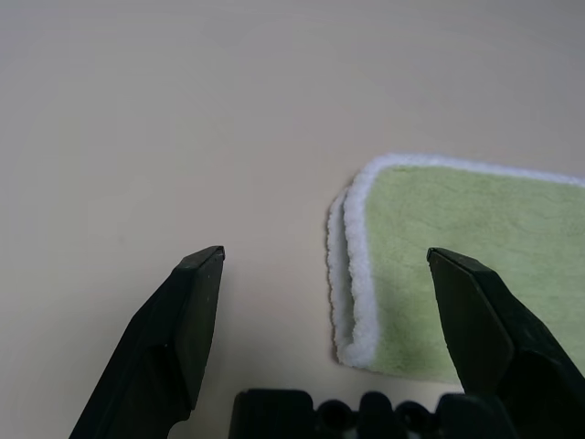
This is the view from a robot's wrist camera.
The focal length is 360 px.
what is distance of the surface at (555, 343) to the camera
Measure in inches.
Approx. 2.9 inches
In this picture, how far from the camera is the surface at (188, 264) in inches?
Approx. 4.0 inches
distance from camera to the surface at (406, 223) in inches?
Approx. 7.3 inches
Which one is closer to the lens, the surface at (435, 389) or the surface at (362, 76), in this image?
The surface at (435, 389)
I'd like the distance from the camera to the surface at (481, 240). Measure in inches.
Approx. 7.5 inches
